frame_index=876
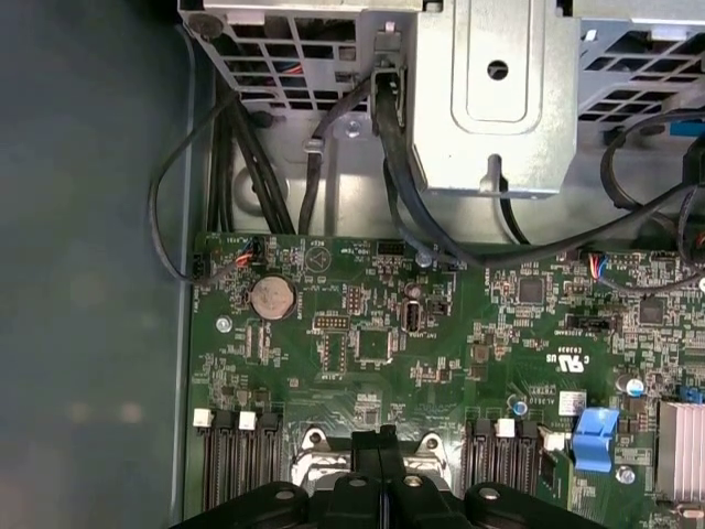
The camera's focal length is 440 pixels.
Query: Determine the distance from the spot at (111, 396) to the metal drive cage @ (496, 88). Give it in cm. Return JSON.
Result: {"value_cm": 16.0}
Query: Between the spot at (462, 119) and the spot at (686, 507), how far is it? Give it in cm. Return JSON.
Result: {"value_cm": 21.6}
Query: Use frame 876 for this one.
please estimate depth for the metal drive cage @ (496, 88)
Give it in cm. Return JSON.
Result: {"value_cm": 12.7}
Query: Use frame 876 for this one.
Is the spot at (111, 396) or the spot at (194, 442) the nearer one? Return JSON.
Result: {"value": "spot at (111, 396)"}
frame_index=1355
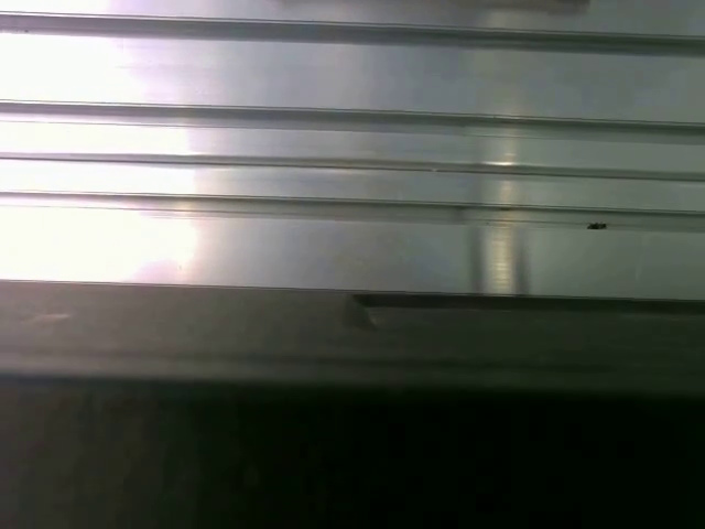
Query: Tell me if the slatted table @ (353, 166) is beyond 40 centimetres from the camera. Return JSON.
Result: {"value": false}
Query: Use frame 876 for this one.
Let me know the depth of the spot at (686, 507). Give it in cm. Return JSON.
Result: {"value_cm": 20.5}
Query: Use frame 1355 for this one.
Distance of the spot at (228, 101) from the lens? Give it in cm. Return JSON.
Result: {"value_cm": 19.4}
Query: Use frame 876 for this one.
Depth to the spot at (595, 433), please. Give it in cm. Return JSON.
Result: {"value_cm": 20.3}
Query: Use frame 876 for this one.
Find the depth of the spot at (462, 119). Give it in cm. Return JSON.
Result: {"value_cm": 12.7}
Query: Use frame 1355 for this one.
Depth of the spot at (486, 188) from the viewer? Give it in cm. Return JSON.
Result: {"value_cm": 20.1}
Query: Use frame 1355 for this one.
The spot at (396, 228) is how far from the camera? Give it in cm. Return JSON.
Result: {"value_cm": 20.6}
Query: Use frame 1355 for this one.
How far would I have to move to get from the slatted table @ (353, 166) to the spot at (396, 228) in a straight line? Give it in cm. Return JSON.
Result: {"value_cm": 3.5}
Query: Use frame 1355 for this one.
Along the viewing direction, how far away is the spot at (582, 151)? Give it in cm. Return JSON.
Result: {"value_cm": 19.7}
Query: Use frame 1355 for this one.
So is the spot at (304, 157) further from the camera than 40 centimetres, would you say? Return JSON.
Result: {"value": false}
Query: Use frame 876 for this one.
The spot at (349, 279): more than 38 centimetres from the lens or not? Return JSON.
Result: {"value": false}
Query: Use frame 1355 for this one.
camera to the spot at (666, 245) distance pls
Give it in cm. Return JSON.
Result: {"value_cm": 20.6}
